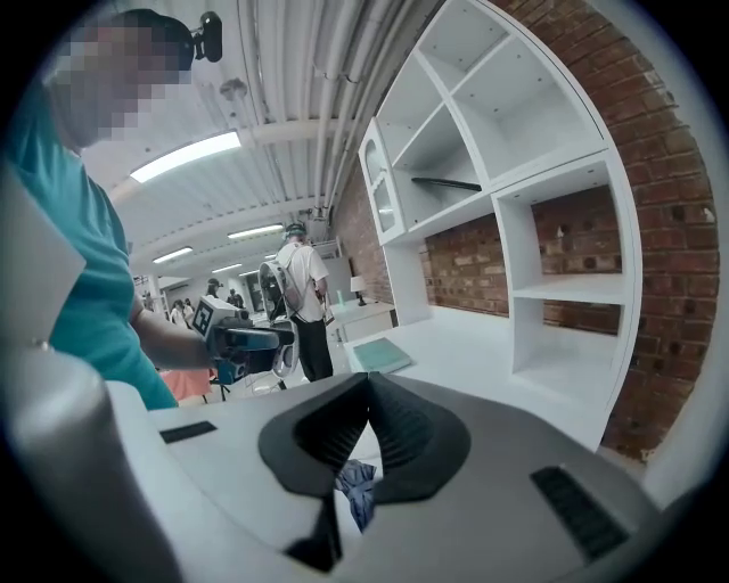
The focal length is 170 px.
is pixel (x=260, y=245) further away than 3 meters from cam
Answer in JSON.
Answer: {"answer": true}
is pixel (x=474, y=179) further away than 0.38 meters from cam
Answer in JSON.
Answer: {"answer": true}
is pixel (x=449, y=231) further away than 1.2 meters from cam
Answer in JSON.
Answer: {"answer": false}
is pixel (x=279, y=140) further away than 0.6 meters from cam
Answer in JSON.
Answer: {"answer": true}
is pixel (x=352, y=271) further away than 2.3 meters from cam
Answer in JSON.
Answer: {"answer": true}
